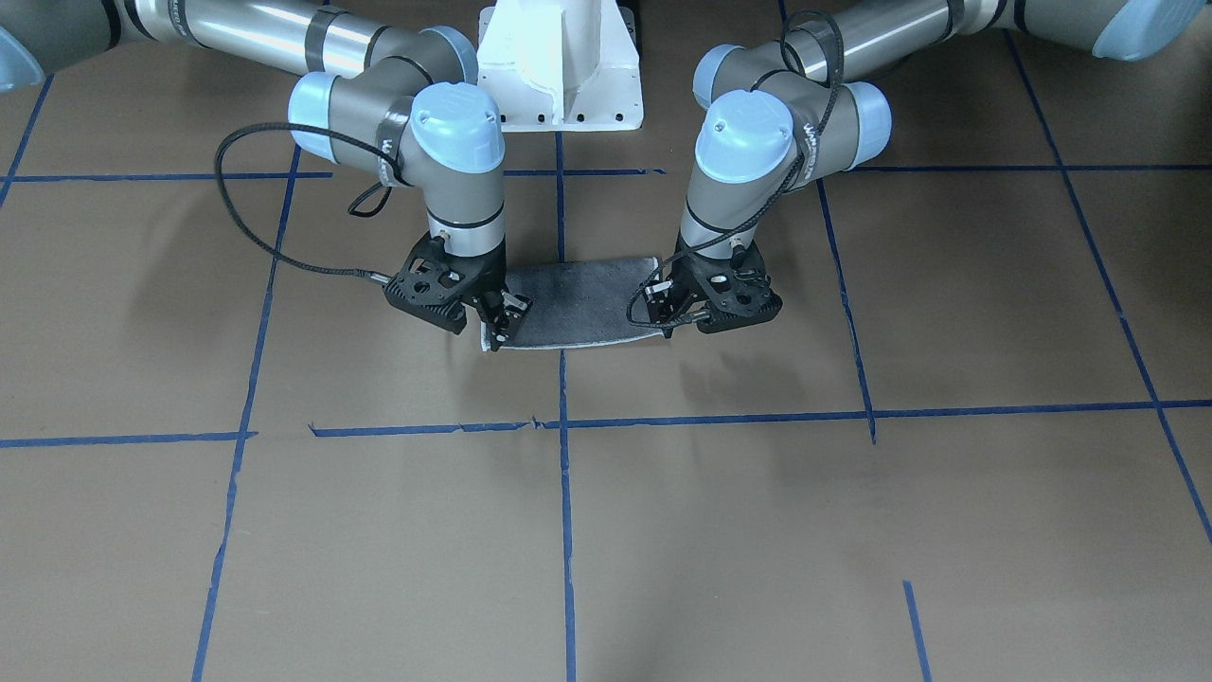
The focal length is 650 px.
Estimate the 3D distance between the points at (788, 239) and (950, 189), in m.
0.281
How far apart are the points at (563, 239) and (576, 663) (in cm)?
55.3
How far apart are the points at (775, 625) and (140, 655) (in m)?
0.700
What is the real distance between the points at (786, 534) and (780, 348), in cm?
24.6
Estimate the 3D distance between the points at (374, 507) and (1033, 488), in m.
0.819
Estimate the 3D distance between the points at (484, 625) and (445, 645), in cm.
4.7
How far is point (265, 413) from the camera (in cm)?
82.1
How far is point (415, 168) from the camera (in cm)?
57.3
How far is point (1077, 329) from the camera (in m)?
0.923
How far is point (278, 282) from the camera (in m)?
0.893
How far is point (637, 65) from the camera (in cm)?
107.1
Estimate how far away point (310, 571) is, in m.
0.753
